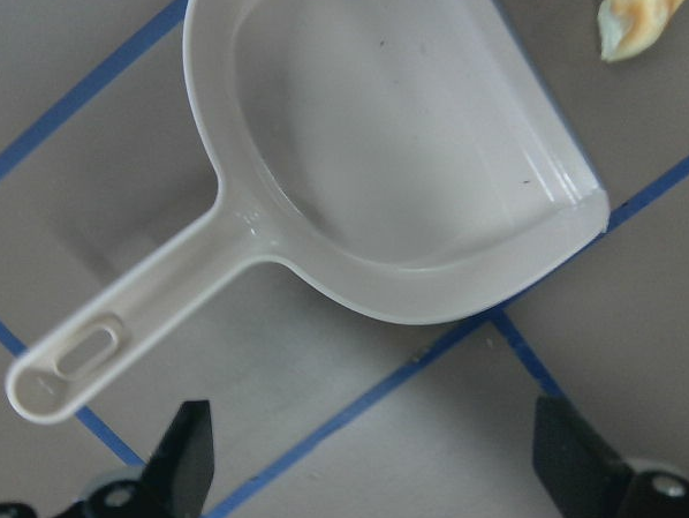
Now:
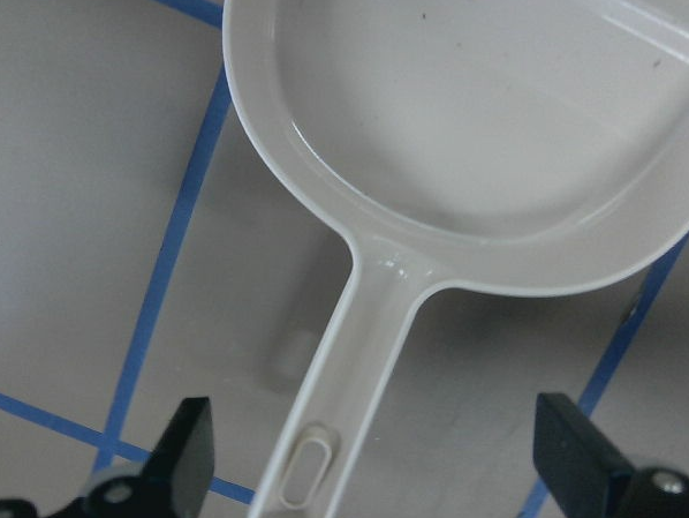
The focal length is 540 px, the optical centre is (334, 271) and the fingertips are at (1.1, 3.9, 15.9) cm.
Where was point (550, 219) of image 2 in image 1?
[391, 257]
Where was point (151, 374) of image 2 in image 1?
out of view
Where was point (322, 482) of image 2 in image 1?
[97, 367]
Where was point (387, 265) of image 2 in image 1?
[243, 220]
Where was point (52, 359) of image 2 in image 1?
out of view
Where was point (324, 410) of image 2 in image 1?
[128, 309]
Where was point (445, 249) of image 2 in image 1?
[301, 236]
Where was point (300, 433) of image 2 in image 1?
[97, 317]
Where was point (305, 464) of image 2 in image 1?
[89, 345]
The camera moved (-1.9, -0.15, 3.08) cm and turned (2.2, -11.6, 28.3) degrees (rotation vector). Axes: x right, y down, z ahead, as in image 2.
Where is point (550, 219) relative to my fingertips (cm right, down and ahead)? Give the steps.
Match in image 1: (391, 257)
Lens distortion: small
With the camera's turn undone = (391, 257) rotated by (-2.2, 11.6, -28.3) degrees = (492, 223)
Shift in x = 492 - 550 = -58 px
Pixels from centre = 492 - 334 = 158 px
Depth = (focal length × move right - pixels from centre × move ahead) / shift = (540 × (-1.9) - 158 × 3.08) / (-58) = (-1026 - 486.64) / (-58) = -1512.64 / (-58) = 26.1 cm
Right of the camera = (x - centre x) × depth / focal length = (550 - 334) × 26.1 / 540 = 10.4 cm
Down from the camera = (y - centre y) × depth / focal length = (219 - 271) × 26.1 / 540 = -2.5 cm
From the fingertips = (right, down, depth) - fingertips = (10.4, -2.5, 26.1) - (1.1, 3.9, 15.9) = (9.3, -6.4, 10.2) cm
Between the fingers? no
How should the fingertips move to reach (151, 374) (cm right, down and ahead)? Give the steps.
Match in image 1: out of view, so can't triangulate
Depth ≈ 29.9 cm
Right of the camera = (x - centre x) × depth / focal length = (151 - 334) × 29.9 / 540 = -10.1 cm
Down from the camera = (y - centre y) × depth / focal length = (374 - 271) × 29.9 / 540 = 5.7 cm
From the fingertips = (right, down, depth) - fingertips = (-10.1, 5.7, 29.9) - (1.1, 3.9, 15.9) = (-11.2, 1.8, 14.0) cm
Between the fingers? no
